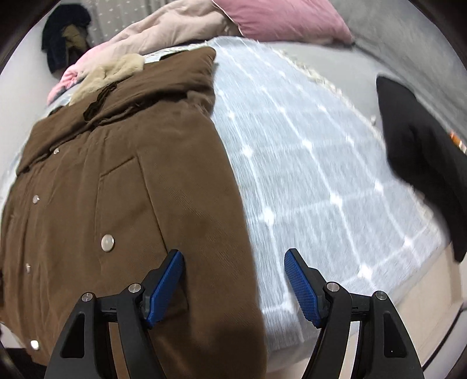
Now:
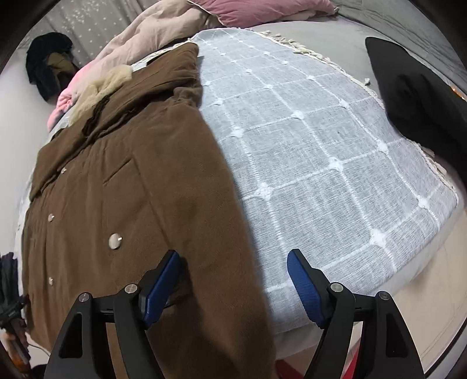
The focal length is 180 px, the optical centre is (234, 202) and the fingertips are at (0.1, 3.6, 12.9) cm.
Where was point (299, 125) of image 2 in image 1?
[306, 155]
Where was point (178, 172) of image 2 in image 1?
[186, 183]
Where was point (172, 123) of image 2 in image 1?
[184, 129]
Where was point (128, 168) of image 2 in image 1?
[130, 166]
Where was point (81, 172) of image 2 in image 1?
[77, 158]
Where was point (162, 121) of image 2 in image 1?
[173, 124]
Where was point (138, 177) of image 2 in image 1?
[141, 179]
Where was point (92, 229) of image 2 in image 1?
[82, 225]
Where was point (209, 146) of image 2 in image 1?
[219, 161]
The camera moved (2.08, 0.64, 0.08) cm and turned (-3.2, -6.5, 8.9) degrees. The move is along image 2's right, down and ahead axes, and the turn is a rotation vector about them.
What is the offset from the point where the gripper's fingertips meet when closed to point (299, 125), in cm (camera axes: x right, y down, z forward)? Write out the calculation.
Same point in image 1: (306, 155)
Lens distortion: significant, but it mostly cancels in the depth
Without the rotation = (306, 155) rotated by (3.2, 6.5, -8.9) degrees = (323, 128)
Parallax in x = 323 - 299 = 24 px
Pixels from centre = 323 - 234 = 89 px
Depth = (focal length * move right - pixels from centre * move ahead) / parallax = (180 * 2.08 - 89 * 0.08) / 24 = (374.4 - 7.12) / 24 = 367.28 / 24 = 15.3 cm
Right of the camera: about 6.2 cm
Down from the camera: about -7.4 cm
Offset = (right, down, depth) - fingertips = (6.2, -7.4, 15.3) - (0.1, 3.6, 12.9) = (6.1, -11.0, 2.4) cm
Between the fingers? no
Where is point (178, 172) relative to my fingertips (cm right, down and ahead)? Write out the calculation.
Same point in image 1: (186, 183)
Lens distortion: small
Without the rotation = (186, 183) rotated by (3.2, 6.5, -8.9) degrees = (204, 179)
Parallax in x = 204 - 178 = 26 px
Pixels from centre = 204 - 234 = -30 px
Depth = (focal length * move right - pixels from centre * move ahead) / parallax = (180 * 2.08 - (-30) * 0.08) / 26 = (374.4 - (-2.4)) / 26 = 376.8 / 26 = 14.5 cm
Right of the camera: about -4.8 cm
Down from the camera: about -2.6 cm
Offset = (right, down, depth) - fingertips = (-4.8, -2.6, 14.5) - (0.1, 3.6, 12.9) = (-4.9, -6.2, 1.6) cm
Between the fingers? no
